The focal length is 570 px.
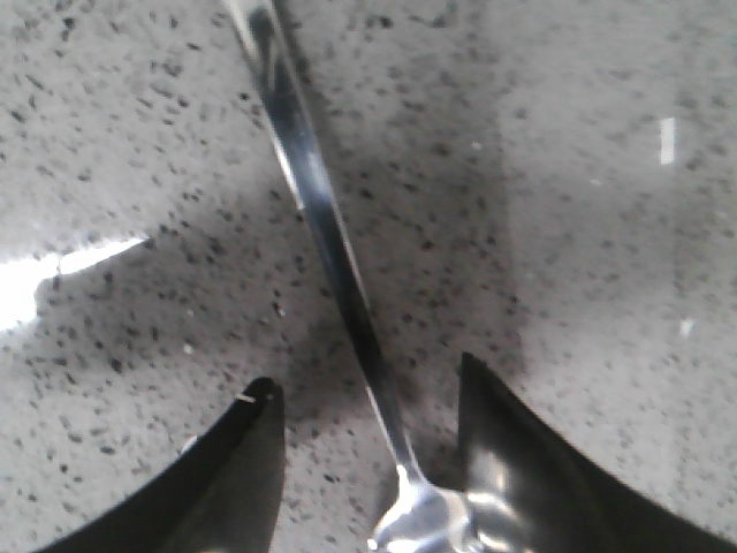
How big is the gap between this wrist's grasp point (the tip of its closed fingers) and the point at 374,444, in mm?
27

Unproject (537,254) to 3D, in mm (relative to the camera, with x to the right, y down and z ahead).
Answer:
(41, -2, 134)

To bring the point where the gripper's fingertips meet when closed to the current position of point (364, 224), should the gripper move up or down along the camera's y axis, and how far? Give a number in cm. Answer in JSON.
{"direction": "up", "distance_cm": 4.0}

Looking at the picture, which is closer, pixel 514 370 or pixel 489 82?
pixel 489 82

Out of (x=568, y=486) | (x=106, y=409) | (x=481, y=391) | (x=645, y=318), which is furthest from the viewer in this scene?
(x=645, y=318)

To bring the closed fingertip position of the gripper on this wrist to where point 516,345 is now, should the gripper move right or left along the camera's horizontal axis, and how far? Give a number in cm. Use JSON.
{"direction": "right", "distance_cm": 3.4}

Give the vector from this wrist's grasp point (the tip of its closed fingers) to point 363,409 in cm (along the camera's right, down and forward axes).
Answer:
(-0.3, 0.3, 2.0)

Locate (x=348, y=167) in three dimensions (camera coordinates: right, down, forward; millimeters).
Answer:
(-3, -20, 118)

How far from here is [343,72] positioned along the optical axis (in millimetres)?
113

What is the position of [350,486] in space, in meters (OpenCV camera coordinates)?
(-0.004, 0.056, 0.143)

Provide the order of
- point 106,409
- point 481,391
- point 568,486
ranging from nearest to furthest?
point 568,486, point 481,391, point 106,409

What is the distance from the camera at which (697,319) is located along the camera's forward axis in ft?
0.49

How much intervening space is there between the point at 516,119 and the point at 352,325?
0.190 ft

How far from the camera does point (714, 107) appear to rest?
5.19 inches

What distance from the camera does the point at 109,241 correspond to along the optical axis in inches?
4.46

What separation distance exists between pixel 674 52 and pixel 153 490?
132 mm

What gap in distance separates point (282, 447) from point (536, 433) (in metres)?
0.05

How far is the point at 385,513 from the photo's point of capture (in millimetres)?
147

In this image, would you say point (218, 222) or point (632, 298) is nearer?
point (218, 222)

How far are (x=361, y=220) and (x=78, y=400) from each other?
0.07 m

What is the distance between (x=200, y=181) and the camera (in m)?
0.11

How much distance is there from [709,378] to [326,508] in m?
0.11

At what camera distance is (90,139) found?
0.11m

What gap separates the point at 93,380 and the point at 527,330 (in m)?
0.10

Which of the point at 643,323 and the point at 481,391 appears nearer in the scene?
the point at 481,391

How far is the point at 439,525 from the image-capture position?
14.6 centimetres

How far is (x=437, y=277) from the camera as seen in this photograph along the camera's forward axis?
0.427ft
